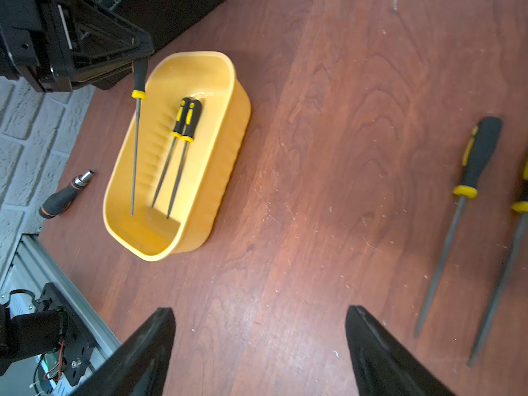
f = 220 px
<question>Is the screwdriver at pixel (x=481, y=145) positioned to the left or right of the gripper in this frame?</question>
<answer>right</answer>
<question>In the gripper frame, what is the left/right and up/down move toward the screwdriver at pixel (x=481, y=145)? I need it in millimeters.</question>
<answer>174 mm to the right; 42 mm up</answer>
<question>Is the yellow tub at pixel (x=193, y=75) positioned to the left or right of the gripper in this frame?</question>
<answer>left</answer>
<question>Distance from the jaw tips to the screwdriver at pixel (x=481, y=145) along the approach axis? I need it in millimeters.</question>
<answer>roughly 113 mm</answer>
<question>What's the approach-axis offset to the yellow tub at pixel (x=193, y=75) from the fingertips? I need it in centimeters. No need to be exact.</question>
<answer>roughly 31 cm</answer>
